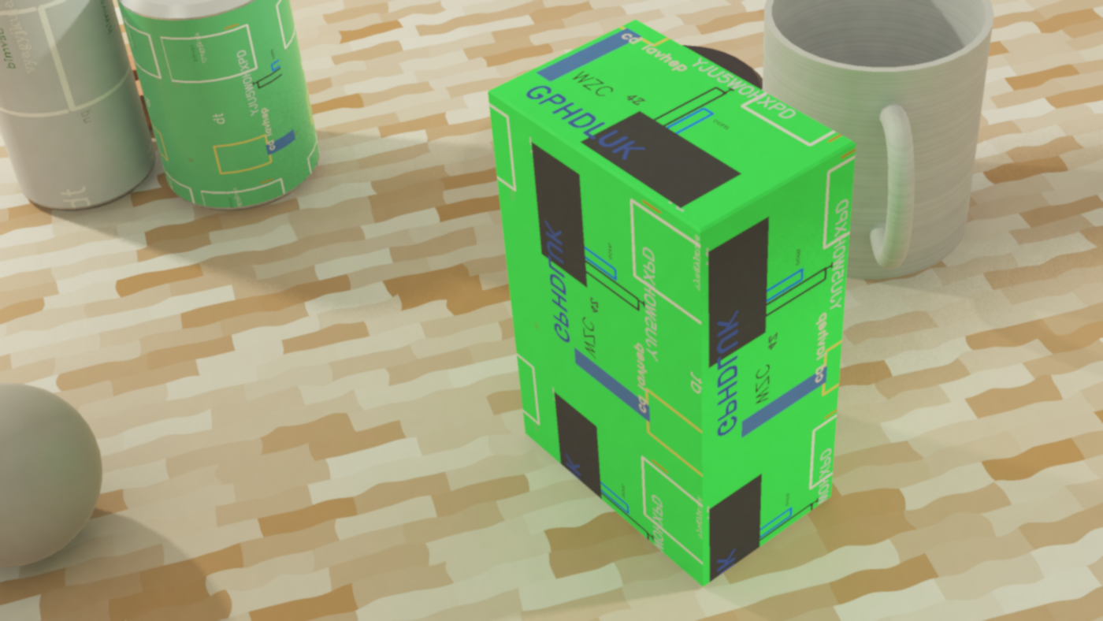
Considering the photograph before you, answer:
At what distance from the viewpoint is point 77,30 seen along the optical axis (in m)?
0.700

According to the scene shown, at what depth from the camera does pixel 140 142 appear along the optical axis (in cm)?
75.7

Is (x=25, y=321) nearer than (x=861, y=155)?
No

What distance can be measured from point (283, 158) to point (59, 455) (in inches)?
8.68

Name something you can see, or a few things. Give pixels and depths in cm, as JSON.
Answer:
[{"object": "box", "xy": [675, 288], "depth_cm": 48.3}]

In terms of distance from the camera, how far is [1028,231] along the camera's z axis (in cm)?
69.9

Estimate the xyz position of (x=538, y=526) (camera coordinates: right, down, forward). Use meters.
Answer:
(-0.005, 0.080, 0.588)

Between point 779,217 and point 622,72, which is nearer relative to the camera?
point 779,217

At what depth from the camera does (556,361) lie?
1.877 ft

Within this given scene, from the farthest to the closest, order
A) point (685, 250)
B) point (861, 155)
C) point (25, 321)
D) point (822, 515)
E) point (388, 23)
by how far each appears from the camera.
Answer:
point (388, 23) > point (25, 321) > point (861, 155) > point (822, 515) > point (685, 250)

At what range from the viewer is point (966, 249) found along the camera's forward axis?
0.692 meters

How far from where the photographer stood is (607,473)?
1.907ft

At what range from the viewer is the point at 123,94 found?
736 mm

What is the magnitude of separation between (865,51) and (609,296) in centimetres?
25.2

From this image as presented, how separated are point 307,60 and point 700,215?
1.423 ft

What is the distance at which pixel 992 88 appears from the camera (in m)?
0.783

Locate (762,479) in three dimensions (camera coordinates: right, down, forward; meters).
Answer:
(0.073, 0.058, 0.550)

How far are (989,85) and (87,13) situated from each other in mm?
429
